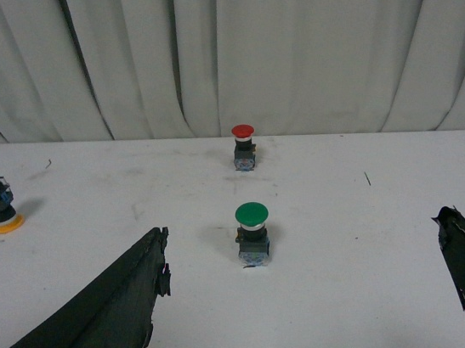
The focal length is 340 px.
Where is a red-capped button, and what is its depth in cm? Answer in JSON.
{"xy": [241, 131], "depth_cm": 56.5}
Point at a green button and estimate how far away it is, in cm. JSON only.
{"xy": [252, 213], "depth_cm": 38.5}
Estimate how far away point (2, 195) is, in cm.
45.9
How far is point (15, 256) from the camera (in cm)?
44.1
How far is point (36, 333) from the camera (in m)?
0.06
